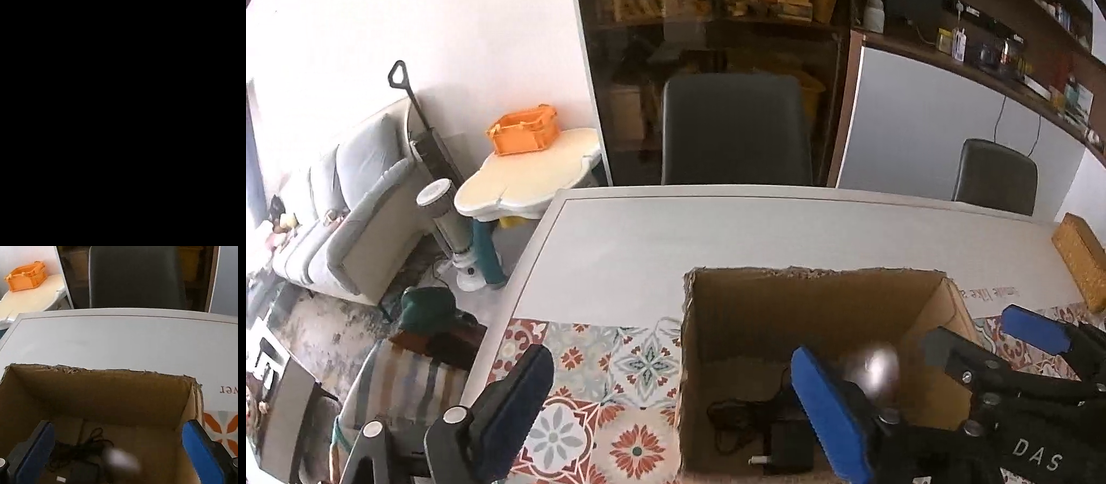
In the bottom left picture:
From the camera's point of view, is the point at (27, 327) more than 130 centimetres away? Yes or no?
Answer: no
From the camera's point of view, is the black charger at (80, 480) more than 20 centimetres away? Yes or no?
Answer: yes
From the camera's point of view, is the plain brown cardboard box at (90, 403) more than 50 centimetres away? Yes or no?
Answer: no
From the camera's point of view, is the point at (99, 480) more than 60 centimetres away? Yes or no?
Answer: no
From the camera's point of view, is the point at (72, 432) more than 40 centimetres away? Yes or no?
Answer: no
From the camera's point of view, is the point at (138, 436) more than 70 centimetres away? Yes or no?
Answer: no
